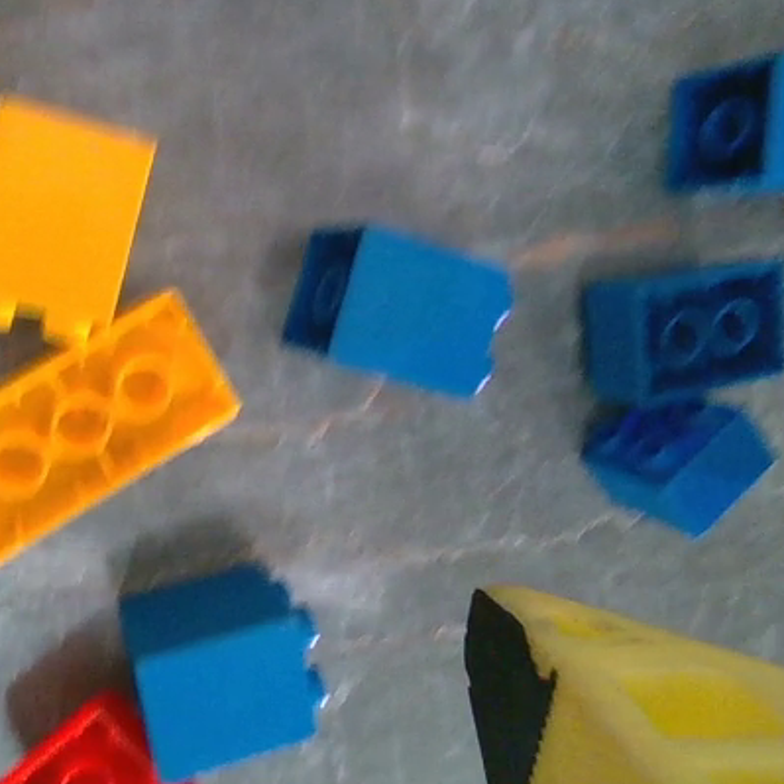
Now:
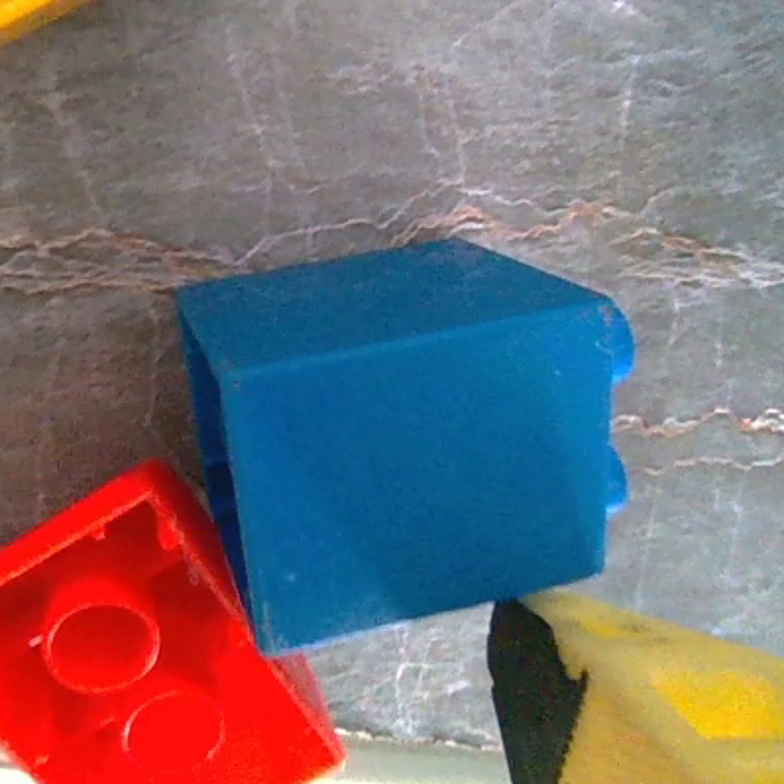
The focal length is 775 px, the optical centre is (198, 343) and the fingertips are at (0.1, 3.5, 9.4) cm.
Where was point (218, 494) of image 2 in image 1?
[138, 707]
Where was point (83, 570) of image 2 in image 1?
[73, 756]
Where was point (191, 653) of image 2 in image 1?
out of view
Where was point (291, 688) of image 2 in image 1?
out of view
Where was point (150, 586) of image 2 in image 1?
[107, 760]
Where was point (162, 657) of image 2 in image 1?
out of view
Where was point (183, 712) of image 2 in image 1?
out of view
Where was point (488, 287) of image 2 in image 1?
[252, 605]
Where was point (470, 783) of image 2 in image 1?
out of view
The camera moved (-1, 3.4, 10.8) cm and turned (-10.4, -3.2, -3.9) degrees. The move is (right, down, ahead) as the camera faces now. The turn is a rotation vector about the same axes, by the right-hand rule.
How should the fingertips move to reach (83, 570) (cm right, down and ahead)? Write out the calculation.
Same point in image 1: (73, 756)
Lens distortion: small, but there's too little parallax to triangulate reliably
Depth by eye ≈ 8.6 cm
Right of the camera = (x − centre x) × depth / focal length = (83 − 198) × 8.6 / 775 = -1.3 cm
Down from the camera = (y − centre y) × depth / focal length = (570 − 343) × 8.6 / 775 = 2.5 cm
Offset = (right, down, depth) − fingertips = (-1.3, 2.5, 8.6) − (0.1, 3.5, 9.4) = (-1.4, -1.0, -0.8) cm
Between the fingers? maybe
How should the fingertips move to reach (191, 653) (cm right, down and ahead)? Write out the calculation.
Same point in image 1: out of view, so can't triangulate
Depth by eye ≈ 9.0 cm
Right of the camera = (x − centre x) × depth / focal length = (191 − 198) × 9.0 / 775 = -0.1 cm
Down from the camera = (y − centre y) × depth / focal length = (653 − 343) × 9.0 / 775 = 3.6 cm
Offset = (right, down, depth) − fingertips = (-0.1, 3.6, 9.0) − (0.1, 3.5, 9.4) = (-0.2, 0.1, -0.4) cm
Between the fingers? yes
